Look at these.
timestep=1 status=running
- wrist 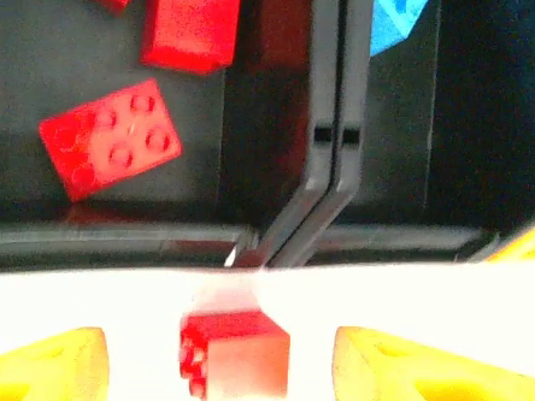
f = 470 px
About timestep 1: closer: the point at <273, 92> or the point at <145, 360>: the point at <273, 92>
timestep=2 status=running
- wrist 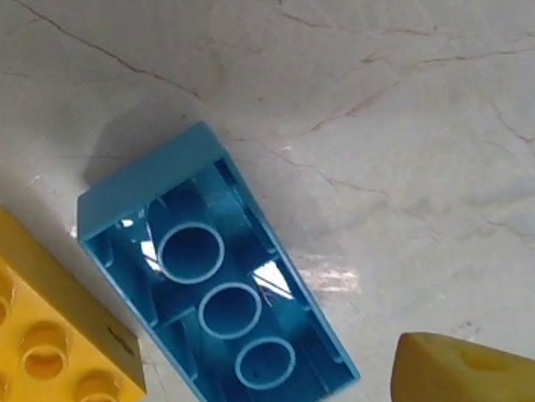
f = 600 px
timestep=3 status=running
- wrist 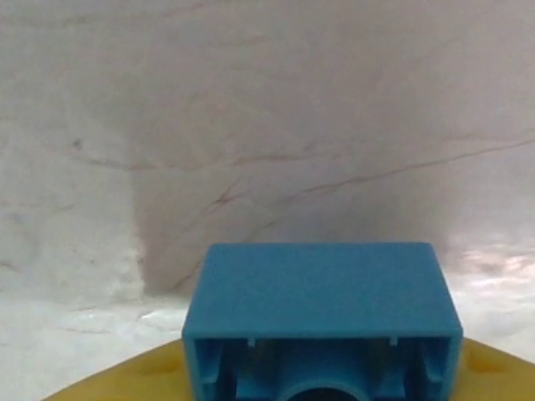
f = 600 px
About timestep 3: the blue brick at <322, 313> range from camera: 71 mm
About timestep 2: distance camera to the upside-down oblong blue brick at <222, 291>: 123 mm
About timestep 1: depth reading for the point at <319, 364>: 257 mm
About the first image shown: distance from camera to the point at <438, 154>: 264 mm
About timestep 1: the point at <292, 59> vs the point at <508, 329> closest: the point at <292, 59>
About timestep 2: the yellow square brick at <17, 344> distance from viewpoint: 114 mm
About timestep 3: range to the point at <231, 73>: 92 mm
